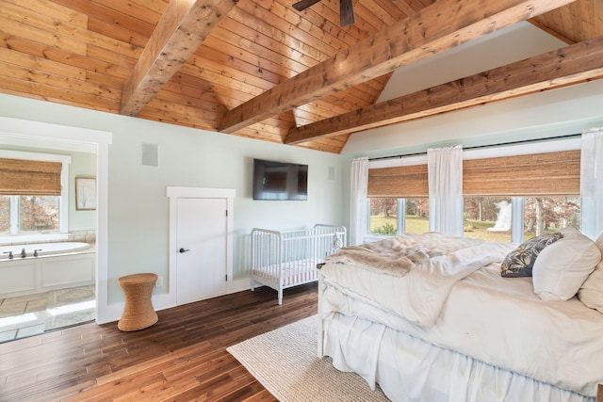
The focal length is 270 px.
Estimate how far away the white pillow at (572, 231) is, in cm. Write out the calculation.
Endpoints: (559, 230), (583, 235)
Physical size: about 17.6 cm
Apparent size = sqrt((583 - 559)^2 + (235 - 230)^2) = 25 px
Depth = focal length * physical size / apparent size = 270 * 17.6 / 25 = 190.1 cm
